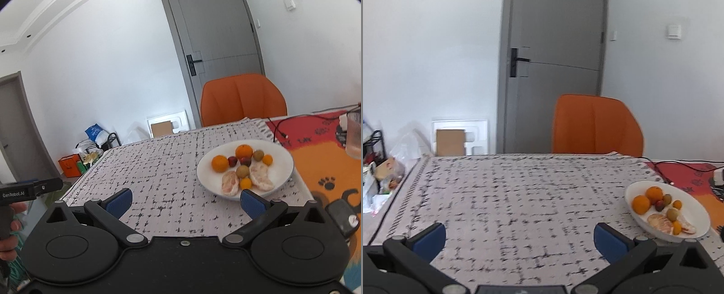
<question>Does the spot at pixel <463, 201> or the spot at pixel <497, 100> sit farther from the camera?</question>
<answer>The spot at pixel <497, 100>.</answer>
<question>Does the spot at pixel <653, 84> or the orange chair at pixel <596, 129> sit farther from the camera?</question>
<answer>The spot at pixel <653, 84>.</answer>
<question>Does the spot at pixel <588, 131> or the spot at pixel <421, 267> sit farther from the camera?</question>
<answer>The spot at pixel <588, 131>.</answer>
